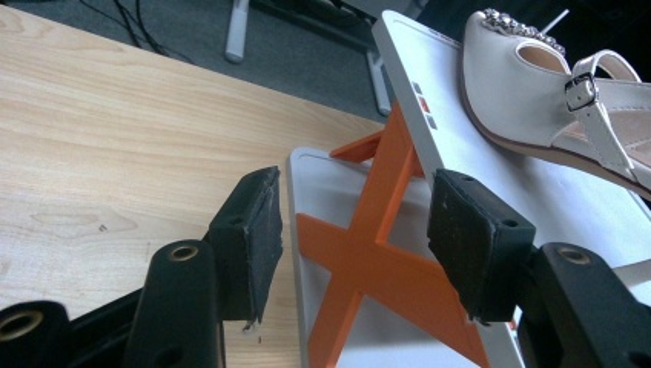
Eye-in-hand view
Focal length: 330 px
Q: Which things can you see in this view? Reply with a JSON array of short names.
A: ["white shoe", "orange cross-shaped support", "white panels", "wooden table", "black gripper jaws", "black cables", "grey floor", "metal furniture legs"]
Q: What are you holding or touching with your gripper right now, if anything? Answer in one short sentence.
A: My gripper doesn't appear to be holding anything; its black jaws are open around an orange cross-shaped piece.
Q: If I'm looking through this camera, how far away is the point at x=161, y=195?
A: About 10.4 in
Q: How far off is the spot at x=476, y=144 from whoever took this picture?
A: About 7.4 in
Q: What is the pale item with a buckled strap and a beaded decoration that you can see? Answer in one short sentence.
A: It is a white shoe with a buckled strap.
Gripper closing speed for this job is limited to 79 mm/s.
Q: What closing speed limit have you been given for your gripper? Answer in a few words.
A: 79 mm/s
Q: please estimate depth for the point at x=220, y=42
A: About 53.4 in
